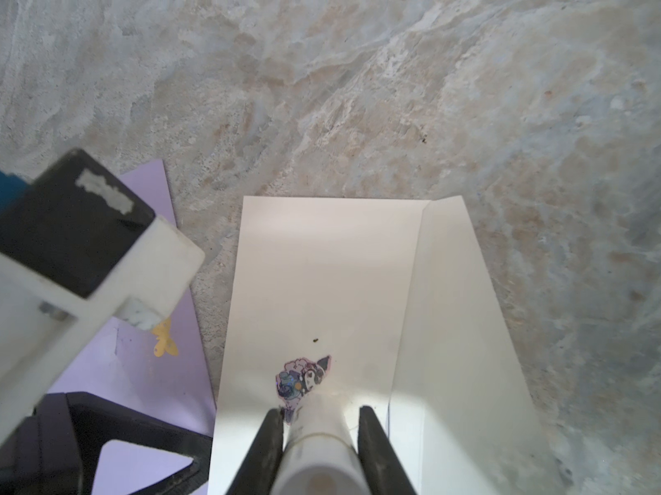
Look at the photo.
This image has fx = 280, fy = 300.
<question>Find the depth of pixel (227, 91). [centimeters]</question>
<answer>Pixel (227, 91) sits 19.3 centimeters from the camera.</answer>
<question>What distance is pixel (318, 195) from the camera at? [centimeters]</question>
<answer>In this image, the depth of pixel (318, 195) is roughly 16.9 centimeters.</answer>
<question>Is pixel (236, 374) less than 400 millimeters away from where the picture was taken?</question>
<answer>Yes.</answer>
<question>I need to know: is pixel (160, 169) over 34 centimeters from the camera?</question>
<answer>No.</answer>
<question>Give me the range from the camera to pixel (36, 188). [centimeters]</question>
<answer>The z-distance from the camera to pixel (36, 188) is 6.1 centimeters.</answer>
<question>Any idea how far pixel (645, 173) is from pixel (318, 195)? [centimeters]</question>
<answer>Pixel (318, 195) lies at a distance from pixel (645, 173) of about 15.9 centimeters.</answer>
